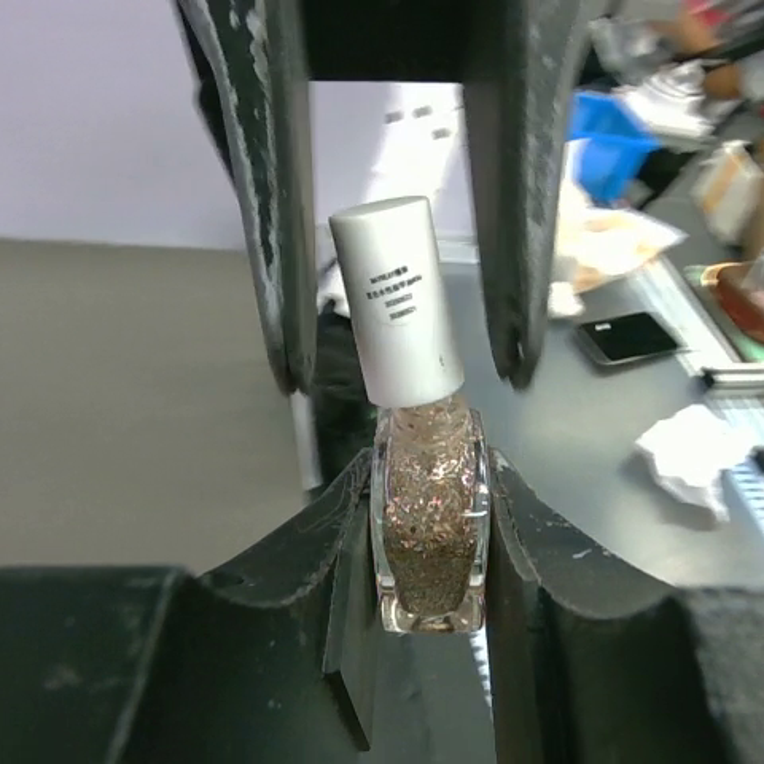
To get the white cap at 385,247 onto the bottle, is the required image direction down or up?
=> down
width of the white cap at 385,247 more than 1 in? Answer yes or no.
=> no
